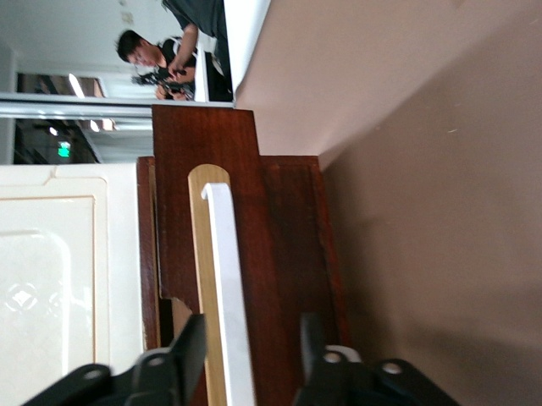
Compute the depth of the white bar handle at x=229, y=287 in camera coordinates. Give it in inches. 6.6 in
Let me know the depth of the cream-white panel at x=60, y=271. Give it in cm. 29.7 cm
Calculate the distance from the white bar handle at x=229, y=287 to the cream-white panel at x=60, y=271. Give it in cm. 21.5 cm
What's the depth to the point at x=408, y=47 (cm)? 23.6 cm
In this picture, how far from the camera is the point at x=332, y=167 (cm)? 35.7 cm
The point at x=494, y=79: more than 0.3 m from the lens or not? No
